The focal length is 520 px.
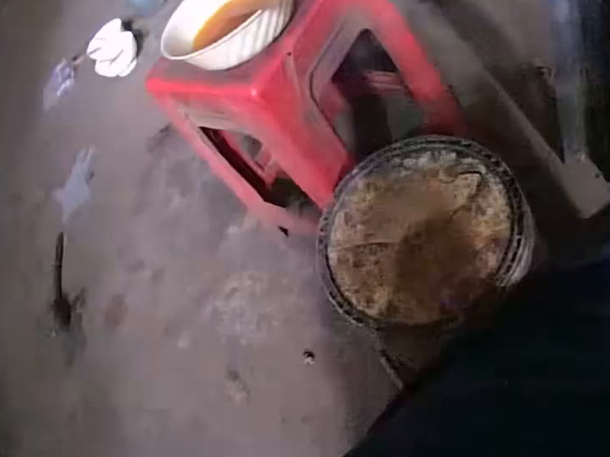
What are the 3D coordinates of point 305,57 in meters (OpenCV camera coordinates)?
(-0.008, -0.220, 0.652)

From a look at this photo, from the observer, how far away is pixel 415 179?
619 mm

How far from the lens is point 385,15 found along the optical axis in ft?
2.386

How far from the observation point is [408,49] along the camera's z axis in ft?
2.636

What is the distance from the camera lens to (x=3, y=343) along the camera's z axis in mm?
1492

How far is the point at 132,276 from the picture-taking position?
1.349 meters

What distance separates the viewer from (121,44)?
6.019 feet

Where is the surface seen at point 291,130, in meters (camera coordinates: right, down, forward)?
(-0.021, -0.128, 0.682)

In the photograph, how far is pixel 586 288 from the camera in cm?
18.3

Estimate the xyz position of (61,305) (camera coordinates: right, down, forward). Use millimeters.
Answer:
(-760, 219, 1460)

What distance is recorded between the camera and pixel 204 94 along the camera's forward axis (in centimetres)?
68.4

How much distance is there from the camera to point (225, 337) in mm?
1114
